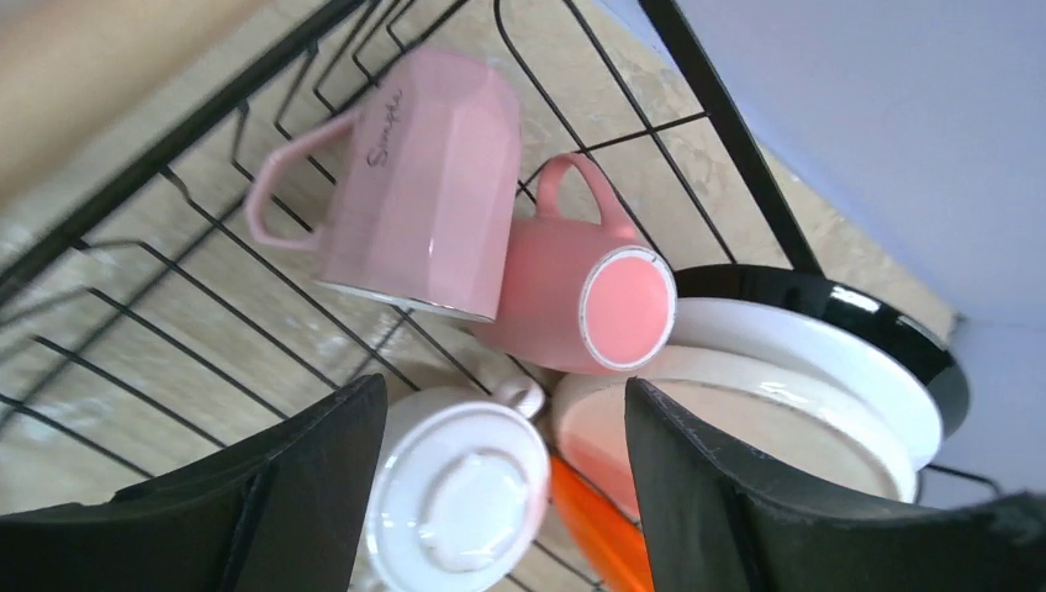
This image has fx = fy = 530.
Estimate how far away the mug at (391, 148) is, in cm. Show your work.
True span: about 10.4 cm
Edges: (363, 295), (411, 51)
Span in pixels = sqrt((411 - 363)^2 + (295 - 51)^2) = 249 px
Depth = focal length * true span / span in pixels = 530 * 10.4 / 249 = 22.1 cm
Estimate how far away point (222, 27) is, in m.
0.09
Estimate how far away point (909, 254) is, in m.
0.60
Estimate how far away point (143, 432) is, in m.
0.25
